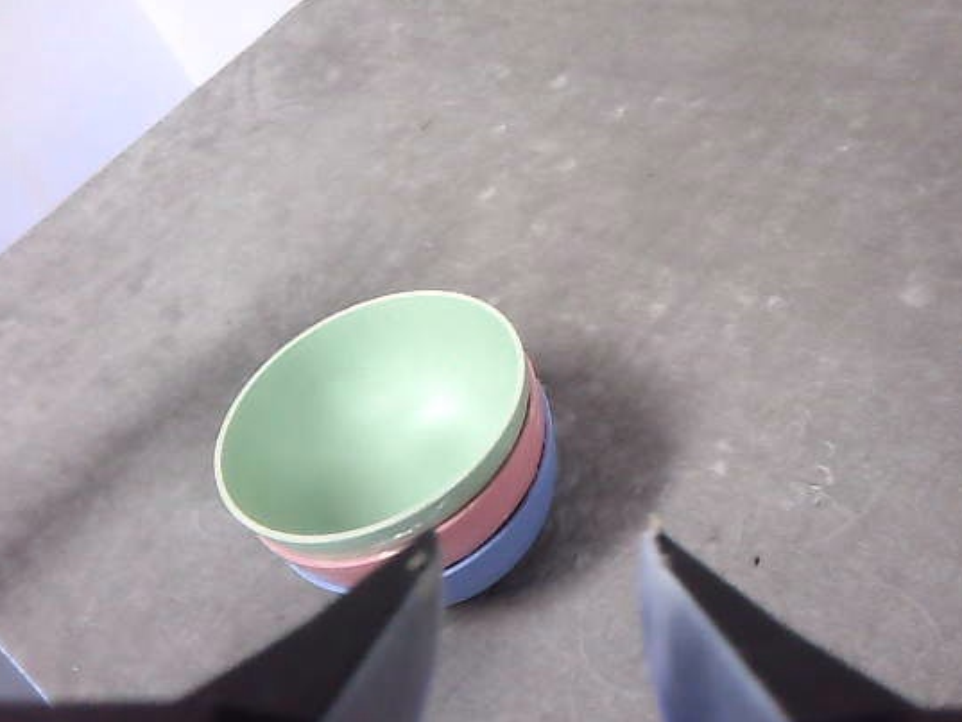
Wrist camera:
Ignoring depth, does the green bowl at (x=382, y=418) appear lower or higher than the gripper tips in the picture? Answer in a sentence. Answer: In the picture, the green bowl at (x=382, y=418) appears higher than the gripper tips.
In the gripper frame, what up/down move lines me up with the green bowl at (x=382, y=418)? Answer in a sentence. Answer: The TCP, moving up or down in the gripper frame to center on the green bowl at (x=382, y=418), needs to go 10.4 centimeters down.
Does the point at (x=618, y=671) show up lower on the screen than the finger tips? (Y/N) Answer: Y.
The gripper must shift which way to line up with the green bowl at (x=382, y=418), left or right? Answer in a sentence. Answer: To reach the green bowl, the hand has to go left.
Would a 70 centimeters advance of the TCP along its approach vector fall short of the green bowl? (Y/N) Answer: N
